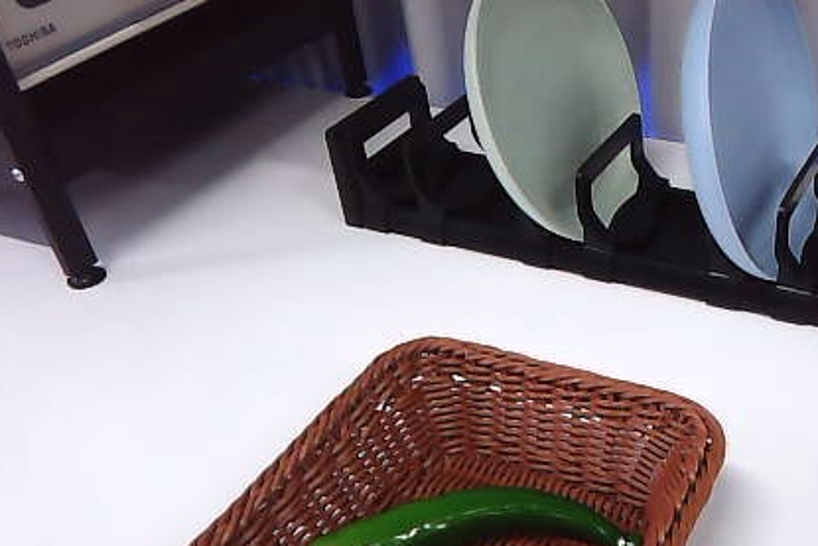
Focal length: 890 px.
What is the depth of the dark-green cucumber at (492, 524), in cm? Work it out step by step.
Actual span: about 13.3 cm
Edges: (329, 532), (607, 519)
Span in the image = sqrt((607 - 329)^2 + (532 - 519)^2) = 278 px
Depth = focal length * actual span / span in the image = 890 * 13.3 / 278 = 42.6 cm
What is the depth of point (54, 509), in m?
0.511
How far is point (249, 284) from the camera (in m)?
0.683
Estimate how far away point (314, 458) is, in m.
0.440
